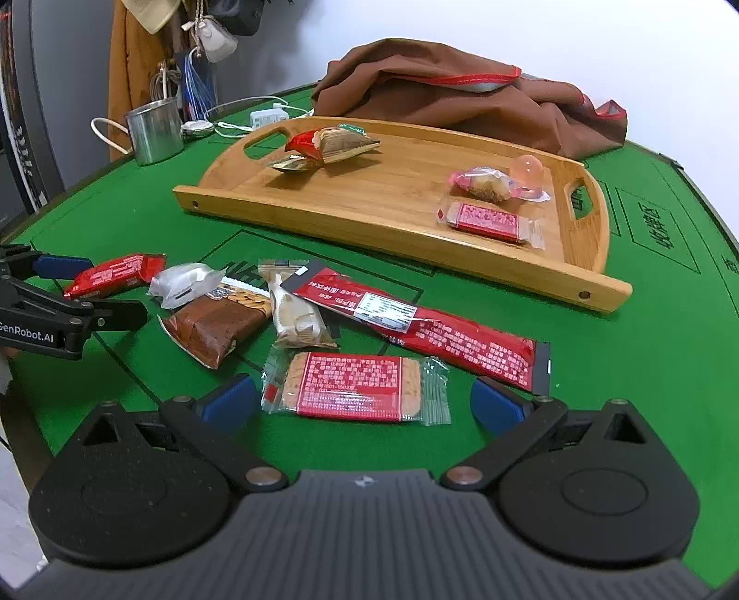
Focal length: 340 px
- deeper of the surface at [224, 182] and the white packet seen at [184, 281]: the surface at [224, 182]
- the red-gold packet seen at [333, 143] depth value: 30.7cm
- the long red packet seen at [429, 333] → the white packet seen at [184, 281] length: 14.1cm
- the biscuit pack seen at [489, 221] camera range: 24.2cm
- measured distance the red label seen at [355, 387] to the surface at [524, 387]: 8.4cm
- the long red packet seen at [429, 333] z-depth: 17.1cm
